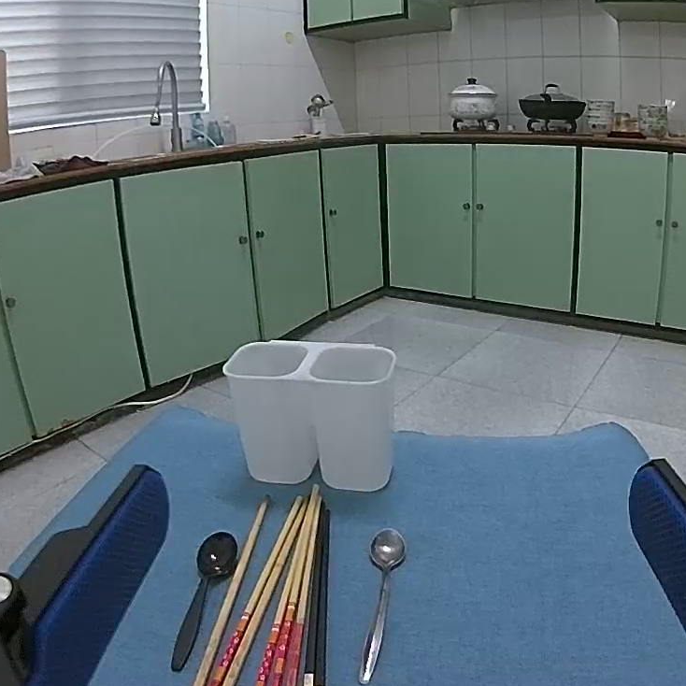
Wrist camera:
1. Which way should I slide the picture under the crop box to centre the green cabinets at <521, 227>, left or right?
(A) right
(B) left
B
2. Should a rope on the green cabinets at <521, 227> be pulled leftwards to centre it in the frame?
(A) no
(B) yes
B
